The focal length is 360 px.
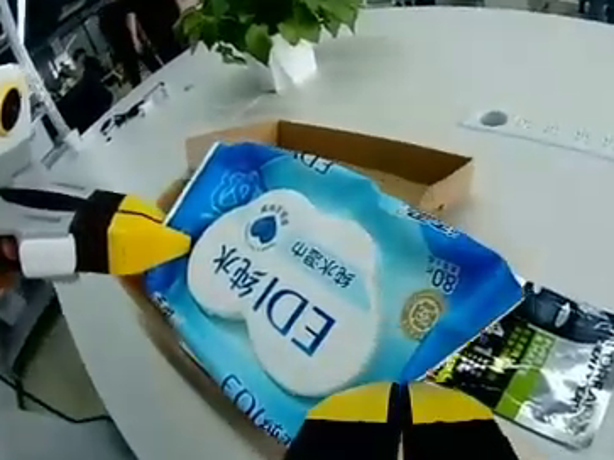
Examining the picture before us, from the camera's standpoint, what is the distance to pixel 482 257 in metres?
0.12

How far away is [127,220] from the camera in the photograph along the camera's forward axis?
0.556 feet

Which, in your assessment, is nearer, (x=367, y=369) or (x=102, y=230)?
(x=367, y=369)

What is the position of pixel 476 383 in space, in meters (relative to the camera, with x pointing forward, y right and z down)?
(0.231, 0.122, 0.119)

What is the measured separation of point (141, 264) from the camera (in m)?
0.17

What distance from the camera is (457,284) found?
120mm

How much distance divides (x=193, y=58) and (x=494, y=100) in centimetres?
137.1

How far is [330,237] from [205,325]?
0.07m

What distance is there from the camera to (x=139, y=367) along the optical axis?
37.4 cm

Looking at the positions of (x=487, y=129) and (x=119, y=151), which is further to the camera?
(x=119, y=151)

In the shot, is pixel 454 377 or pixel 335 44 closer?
pixel 454 377

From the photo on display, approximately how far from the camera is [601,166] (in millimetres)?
304

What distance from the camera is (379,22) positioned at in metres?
0.88

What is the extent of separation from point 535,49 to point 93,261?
2.481 ft

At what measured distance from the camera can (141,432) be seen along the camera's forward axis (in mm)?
315

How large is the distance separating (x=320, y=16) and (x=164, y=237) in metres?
0.60

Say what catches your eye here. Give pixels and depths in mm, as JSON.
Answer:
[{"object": "potted plant", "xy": [268, 10], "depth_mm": 564}, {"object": "dark pouch", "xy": [538, 362], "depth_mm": 215}, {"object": "open cardboard box", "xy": [364, 153], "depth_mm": 417}]

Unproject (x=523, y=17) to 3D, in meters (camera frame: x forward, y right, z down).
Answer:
(0.662, 0.511, -0.553)
